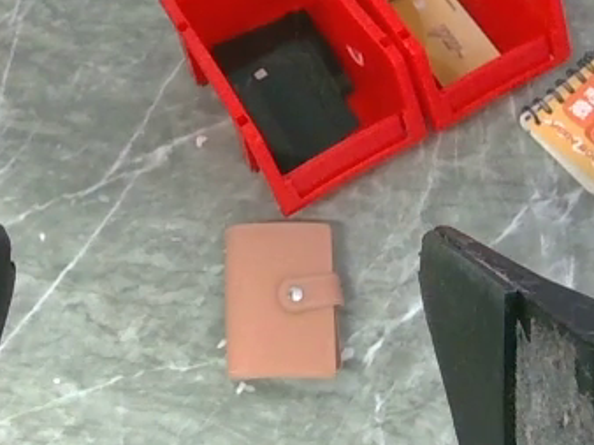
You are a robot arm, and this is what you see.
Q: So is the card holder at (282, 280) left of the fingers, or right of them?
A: Right.
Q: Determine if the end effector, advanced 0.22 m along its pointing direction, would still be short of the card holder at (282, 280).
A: No.
